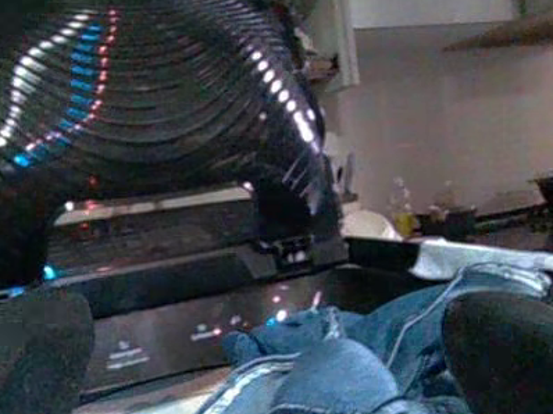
<question>Depth to point (x=186, y=22), please.</question>
<answer>59.4cm</answer>
<question>I want the one farther from the camera, point (x=338, y=52) or point (x=109, y=393).</question>
<answer>Point (x=338, y=52)</answer>
<question>Looking at this photo, what's the depth of point (x=514, y=297)?</question>
<answer>9.8cm</answer>
<question>Tell me the distance from the viewpoint to point (x=291, y=214).</question>
<answer>65.6cm</answer>
